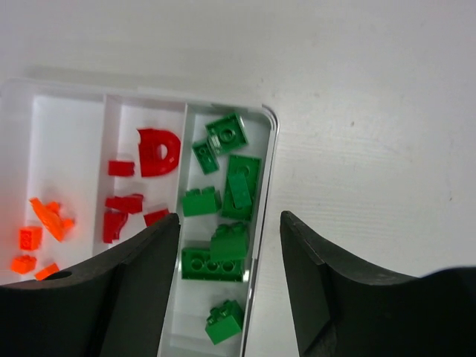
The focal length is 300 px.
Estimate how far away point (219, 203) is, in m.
0.292
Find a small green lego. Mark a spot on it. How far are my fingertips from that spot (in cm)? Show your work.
Where the fingertips would meet: pixel (229, 218), depth ≈ 14.9 cm
Small green lego: pixel (204, 152), depth ≈ 28.5 cm
Ahead = object depth − fingertip depth = 28.5 − 14.9 = 13.6 cm
Right of the fingertips ≈ -2.9 cm
Down from the fingertips ≈ -4.6 cm
Total distance = √(ahead² + right² + down²) = √(13.6² + (-2.9)² + (-4.6)²) = 14.6 cm
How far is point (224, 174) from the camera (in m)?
0.301
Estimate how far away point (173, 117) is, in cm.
30.2
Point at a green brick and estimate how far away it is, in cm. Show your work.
Position in the image: (198, 267)
Opposite edges: (181, 263), (242, 266)
Size in pixels = √((242 − 181)² + (266 − 263)²) = 61 px
Real size ≈ 6.2 cm
Depth = focal length × real size / size in pixels = 300 × 6.2 / 61 = 30.5 cm
